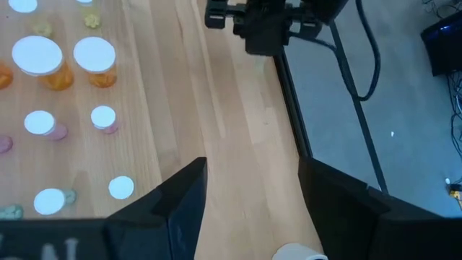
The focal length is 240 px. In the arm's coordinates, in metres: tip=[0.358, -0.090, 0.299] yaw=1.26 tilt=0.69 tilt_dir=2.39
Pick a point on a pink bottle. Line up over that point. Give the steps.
Pink bottle: pixel (42, 126)
Going straight down, the gripper lands at: (174, 184)
Error right in the picture ~ -0.159 m
Error up in the picture ~ 0.056 m
Picture right, in the arm's axes = (cos(yaw), sin(yaw)) = (cos(1.26), sin(1.26)) = (0.306, 0.952)
Picture up, in the arm's axes = (-sin(yaw), cos(yaw)) = (-0.952, 0.306)
Move = error right * picture right + error up * picture up = -0.159 * (0.306, 0.952) + 0.056 * (-0.952, 0.306) = (-0.102, -0.134) m
New position = tip + move = (0.358, -0.090) + (-0.102, -0.134) = (0.256, -0.224) m
Length of the move = sqrt((-0.102)**2 + (-0.134)**2) = 0.168 m
Lined up already (within 0.02 m)? 0.168 >= 0.02, so no
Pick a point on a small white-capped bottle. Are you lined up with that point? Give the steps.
Small white-capped bottle: pixel (36, 53)
Going straight down, the gripper lands at: (174, 184)
Error right in the picture ~ -0.176 m
Error up in the picture ~ 0.138 m
Picture right, in the arm's axes = (cos(yaw), sin(yaw)) = (cos(1.26), sin(1.26)) = (0.306, 0.952)
Picture up, in the arm's axes = (-sin(yaw), cos(yaw)) = (-0.952, 0.306)
Move = error right * picture right + error up * picture up = -0.176 * (0.306, 0.952) + 0.138 * (-0.952, 0.306) = (-0.185, -0.125) m
New position = tip + move = (0.358, -0.090) + (-0.185, -0.125) = (0.173, -0.215) m
Length of the move = sqrt((-0.185)**2 + (-0.125)**2) = 0.223 m
Lined up (within 0.02 m)? 0.223 >= 0.02, so no
